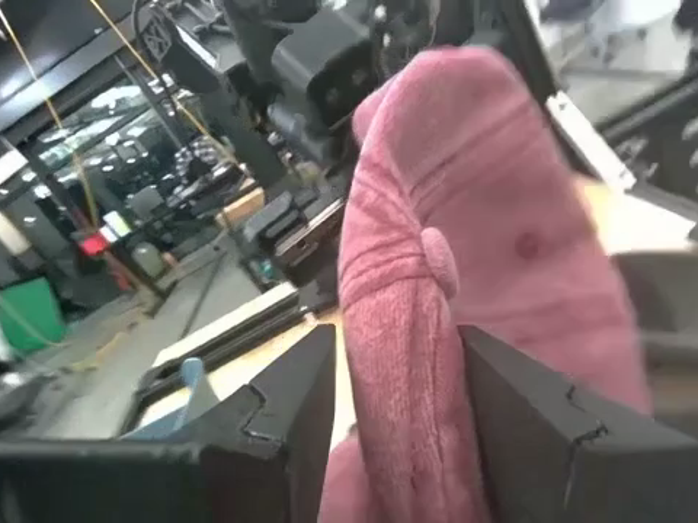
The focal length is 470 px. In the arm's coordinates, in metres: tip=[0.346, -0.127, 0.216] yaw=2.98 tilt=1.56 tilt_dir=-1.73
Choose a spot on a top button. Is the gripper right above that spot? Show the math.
Top button: pixel (438, 259)
Going straight down, the gripper lands at: (398, 348)
Offset right in the image ~ 0.018 m
Offset up in the image ~ -0.005 m (measured in the arm's xy plane; from this camera angle, the point appears above the landing spot)
Image right, in the arm's axes = (cos(yaw), sin(yaw)) = (cos(2.98), sin(2.98)) = (-0.987, 0.161)
Image up, in the arm's axes = (-sin(yaw), cos(yaw)) = (-0.161, -0.987)
Move = offset right * image right + offset up * image up = 0.018 * (-0.987, 0.161) + (-0.005) * (-0.161, -0.987) = (-0.017, 0.008) m
Goal = tip + move = (0.346, -0.127) + (-0.017, 0.008) = (0.329, -0.119) m
Distance to move = sqrt((-0.017)**2 + 0.008**2) = 0.019 m
Lined up (within 0.02 m)? 0.019 < 0.02, so yes
